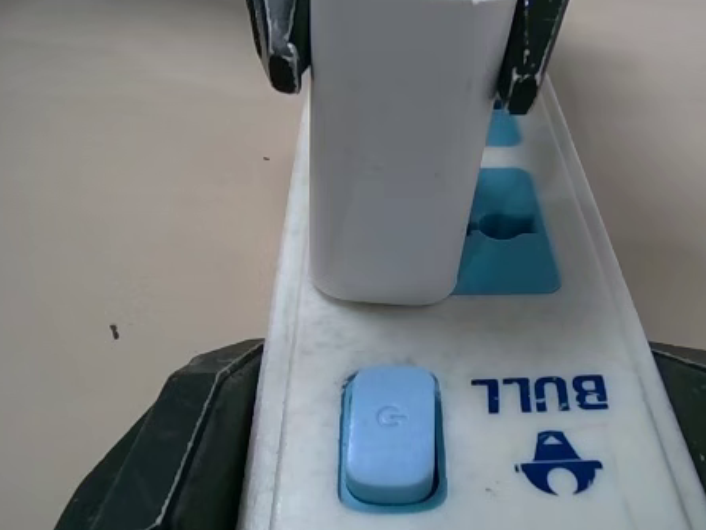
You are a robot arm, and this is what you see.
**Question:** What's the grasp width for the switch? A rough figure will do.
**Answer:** Approximately 10 mm.

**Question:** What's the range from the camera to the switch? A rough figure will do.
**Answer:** Approximately 72 mm.

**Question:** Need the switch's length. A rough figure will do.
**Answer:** Approximately 17 mm.

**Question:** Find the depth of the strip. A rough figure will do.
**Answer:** Approximately 75 mm.

